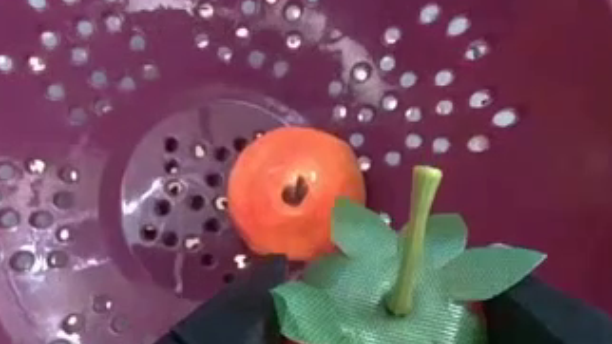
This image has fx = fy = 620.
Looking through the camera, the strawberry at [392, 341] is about 9.1 cm away.
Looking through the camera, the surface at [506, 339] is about 8.5 cm away.
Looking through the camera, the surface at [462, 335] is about 9.2 cm away.
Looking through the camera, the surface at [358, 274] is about 10.1 cm away.
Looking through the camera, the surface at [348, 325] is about 9.3 cm away.
